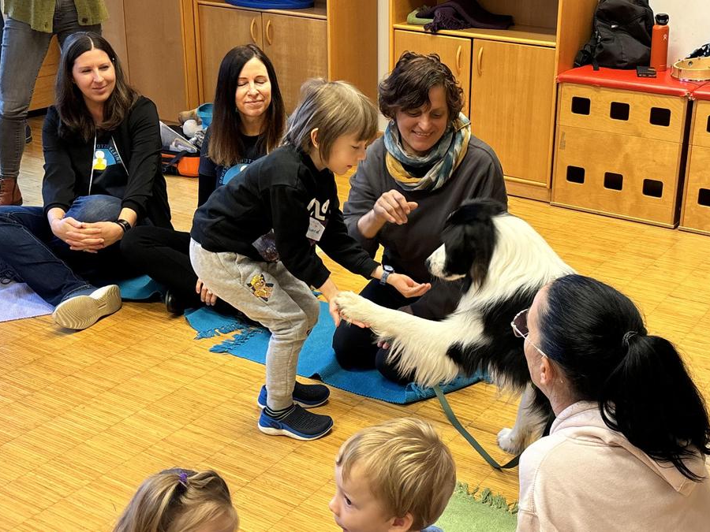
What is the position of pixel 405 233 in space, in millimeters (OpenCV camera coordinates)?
(152, -98, 2750)

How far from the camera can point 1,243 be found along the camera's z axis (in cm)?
327

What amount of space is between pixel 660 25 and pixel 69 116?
257 centimetres

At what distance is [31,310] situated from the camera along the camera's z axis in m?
3.27

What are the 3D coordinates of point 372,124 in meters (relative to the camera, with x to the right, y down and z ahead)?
(0.05, -0.36, 2.30)

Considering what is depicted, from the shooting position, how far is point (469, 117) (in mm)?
4495

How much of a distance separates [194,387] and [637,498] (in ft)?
5.66

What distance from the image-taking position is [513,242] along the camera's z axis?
7.08ft

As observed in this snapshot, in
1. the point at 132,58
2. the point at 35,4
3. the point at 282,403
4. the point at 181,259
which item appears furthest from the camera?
the point at 132,58

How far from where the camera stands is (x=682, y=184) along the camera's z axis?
13.1 feet

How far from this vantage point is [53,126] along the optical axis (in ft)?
10.8

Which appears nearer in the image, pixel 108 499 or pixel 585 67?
pixel 108 499

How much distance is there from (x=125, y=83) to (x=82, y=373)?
1.14 metres

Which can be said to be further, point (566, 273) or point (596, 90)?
point (596, 90)

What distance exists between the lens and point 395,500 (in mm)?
1449

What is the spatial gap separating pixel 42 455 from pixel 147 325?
0.81 metres

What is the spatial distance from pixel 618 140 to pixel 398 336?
7.03ft

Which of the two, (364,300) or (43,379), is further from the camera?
(43,379)

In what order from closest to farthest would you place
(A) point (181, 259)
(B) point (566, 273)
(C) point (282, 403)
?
(B) point (566, 273) → (C) point (282, 403) → (A) point (181, 259)

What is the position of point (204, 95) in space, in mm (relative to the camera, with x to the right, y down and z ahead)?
(-891, -1012, 5436)

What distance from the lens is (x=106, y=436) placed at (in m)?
2.52

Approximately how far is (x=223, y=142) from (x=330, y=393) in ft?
3.00

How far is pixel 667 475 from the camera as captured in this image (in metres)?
1.30
